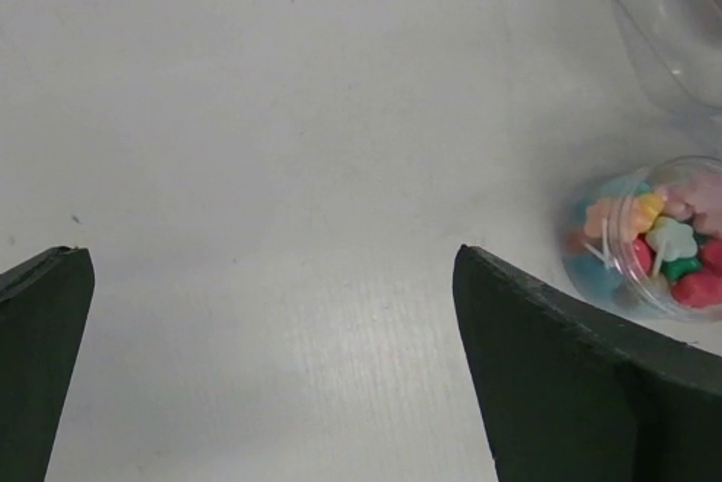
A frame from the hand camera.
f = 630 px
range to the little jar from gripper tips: 26.8 cm
